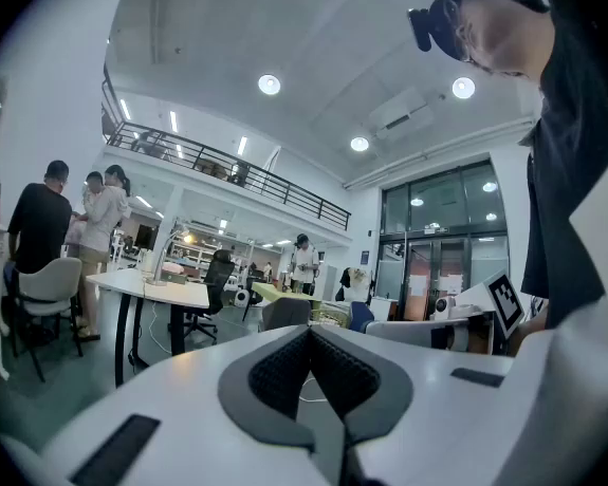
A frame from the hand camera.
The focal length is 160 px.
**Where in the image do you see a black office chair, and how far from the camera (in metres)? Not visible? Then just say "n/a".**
(218, 275), 1.89 meters

